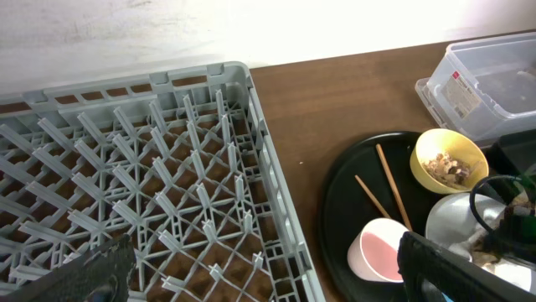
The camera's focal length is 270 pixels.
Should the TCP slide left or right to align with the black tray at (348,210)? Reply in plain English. My answer: right.
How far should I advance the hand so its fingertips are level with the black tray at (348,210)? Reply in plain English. About 0.291 m along the axis.
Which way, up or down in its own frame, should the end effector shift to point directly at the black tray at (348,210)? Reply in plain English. Shift down.
